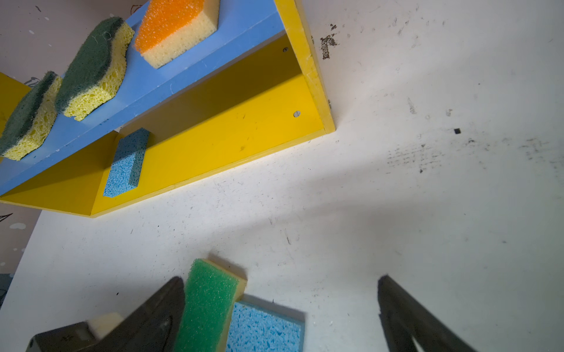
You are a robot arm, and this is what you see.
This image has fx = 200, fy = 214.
Q1. Taking the bright green sponge at pixel <214, 289> as the fixed target, in which direction, right or left, must the blue sponge at pixel <124, 175> travel within the frame?
A1. Right

Q2. Would getting the orange sponge at pixel <179, 22> to the bright green sponge at pixel <214, 289> involve moving it closer to the camera or farther from the camera?
A2. Farther

Q3. Tell me if the fingertips are on the left or right side of the orange sponge at pixel <179, 22> as seen in the image.
A3. Right

Q4. To reach where the blue sponge at pixel <124, 175> sits, must the bright green sponge at pixel <214, 289> move closer to the camera or farther from the camera?
A4. Farther

Q5. I need the gripper to get closer to the bright green sponge at pixel <214, 289>. In the image, should it go down or up?
A5. Down

Q6. When the bright green sponge at pixel <214, 289> is moved to the orange sponge at pixel <179, 22>, is the motion up or down in the image?
A6. Up

